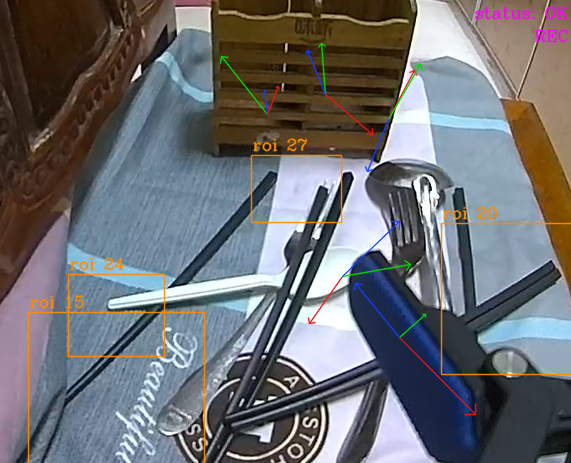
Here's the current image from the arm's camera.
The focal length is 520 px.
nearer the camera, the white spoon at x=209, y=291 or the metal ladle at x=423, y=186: the white spoon
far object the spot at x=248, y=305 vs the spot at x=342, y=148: the spot at x=342, y=148
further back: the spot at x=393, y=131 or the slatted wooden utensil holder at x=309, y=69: the spot at x=393, y=131
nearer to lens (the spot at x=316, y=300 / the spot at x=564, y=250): the spot at x=316, y=300
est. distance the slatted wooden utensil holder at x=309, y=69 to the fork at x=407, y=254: 0.145 m
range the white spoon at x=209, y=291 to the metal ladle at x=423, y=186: 0.166 m
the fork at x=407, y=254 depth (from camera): 0.348 m
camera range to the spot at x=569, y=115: 0.995 m
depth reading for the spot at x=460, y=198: 0.390 m
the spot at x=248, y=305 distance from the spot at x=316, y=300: 0.042 m
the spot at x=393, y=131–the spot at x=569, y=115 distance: 0.786 m
